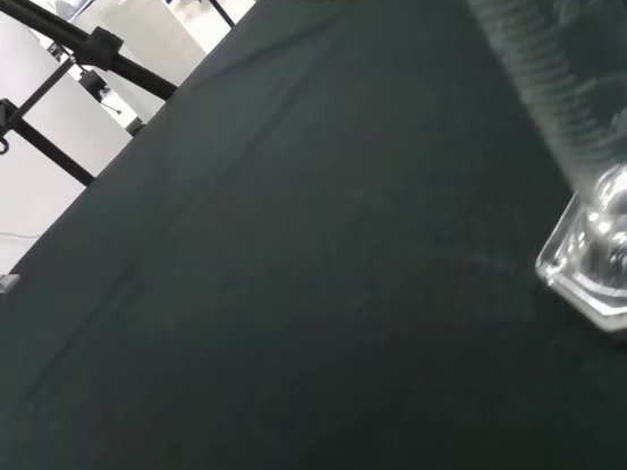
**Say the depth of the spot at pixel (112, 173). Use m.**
0.617

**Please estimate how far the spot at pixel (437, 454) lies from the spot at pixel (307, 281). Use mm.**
112

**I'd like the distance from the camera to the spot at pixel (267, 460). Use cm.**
21.7

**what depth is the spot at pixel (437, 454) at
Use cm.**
17.8

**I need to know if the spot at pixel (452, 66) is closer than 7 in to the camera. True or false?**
false

